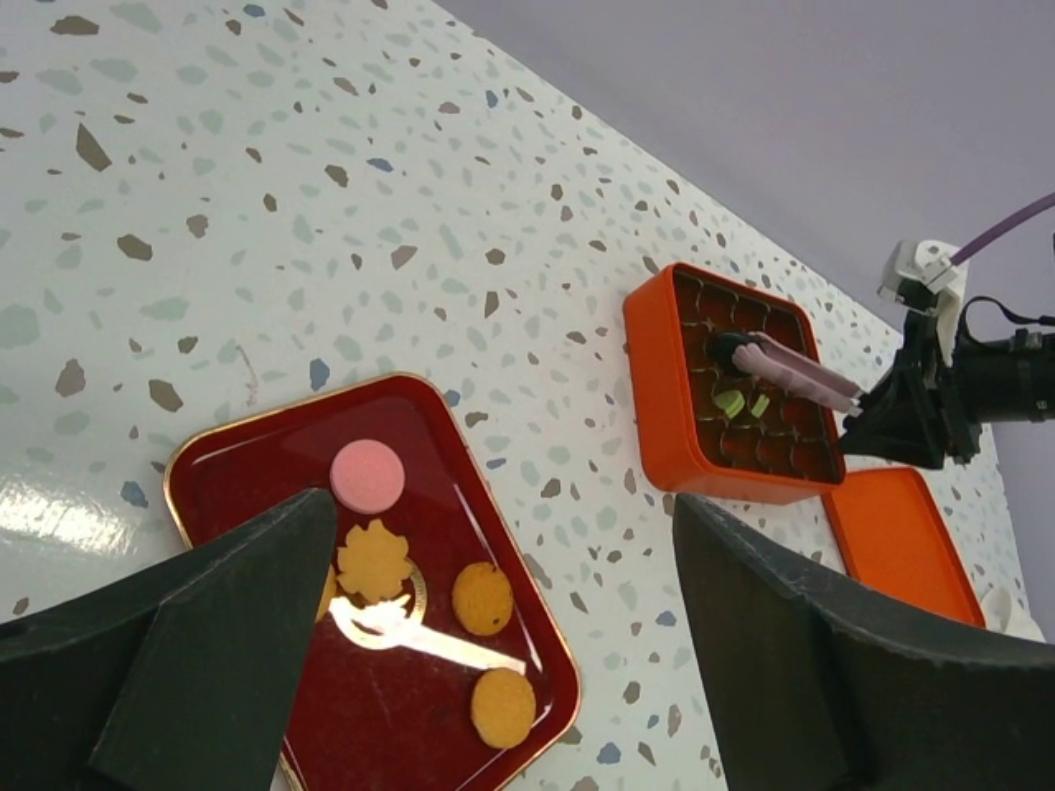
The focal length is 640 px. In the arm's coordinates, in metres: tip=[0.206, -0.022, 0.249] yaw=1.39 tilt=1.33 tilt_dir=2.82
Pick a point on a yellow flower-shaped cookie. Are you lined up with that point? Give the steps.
Yellow flower-shaped cookie: pixel (371, 559)
Going straight down, the gripper lands at: (288, 620)
Error right in the picture ≈ 0.037 m
Error up in the picture ≈ 0.033 m
Picture right, in the arm's axes = (cos(yaw), sin(yaw)) = (cos(1.39), sin(1.39)) = (0.180, 0.984)
Picture up, in the arm's axes = (-sin(yaw), cos(yaw)) = (-0.984, 0.180)
Move = error right · picture right + error up · picture up = 0.037 · (0.180, 0.984) + 0.033 · (-0.984, 0.180) = (-0.026, 0.042) m
Goal = tip + move = (0.206, -0.022) + (-0.026, 0.042) = (0.180, 0.020) m
Distance to move = √((-0.026)² + 0.042²) = 0.049 m
Lined up (within 0.02 m)? 0.049 ≥ 0.02, so no
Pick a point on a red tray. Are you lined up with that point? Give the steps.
Red tray: pixel (379, 720)
Going straight down, the gripper lands at: (288, 620)
Error right in the picture ≈ 0.055 m
Error up in the picture ≈ -0.048 m
Picture right, in the arm's axes = (cos(yaw), sin(yaw)) = (cos(1.39), sin(1.39)) = (0.180, 0.984)
Picture up, in the arm's axes = (-sin(yaw), cos(yaw)) = (-0.984, 0.180)
Move = error right · picture right + error up · picture up = 0.055 · (0.180, 0.984) + (-0.048) · (-0.984, 0.180) = (0.057, 0.045) m
Goal = tip + move = (0.206, -0.022) + (0.057, 0.045) = (0.263, 0.023) m
Distance to move = √(0.057² + 0.045²) = 0.073 m
Lined up (within 0.02 m)? 0.073 ≥ 0.02, so no
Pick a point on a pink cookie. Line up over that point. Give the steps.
Pink cookie: pixel (368, 477)
Going straight down, the gripper lands at: (288, 620)
Error right in the picture ≈ 0.031 m
Error up in the picture ≈ 0.082 m
Picture right, in the arm's axes = (cos(yaw), sin(yaw)) = (cos(1.39), sin(1.39)) = (0.180, 0.984)
Picture up, in the arm's axes = (-sin(yaw), cos(yaw)) = (-0.984, 0.180)
Move = error right · picture right + error up · picture up = 0.031 · (0.180, 0.984) + 0.082 · (-0.984, 0.180) = (-0.075, 0.045) m
Goal = tip + move = (0.206, -0.022) + (-0.075, 0.045) = (0.131, 0.023) m
Distance to move = √((-0.075)² + 0.045²) = 0.087 m
Lined up already (within 0.02 m)? 0.087 ≥ 0.02, so no
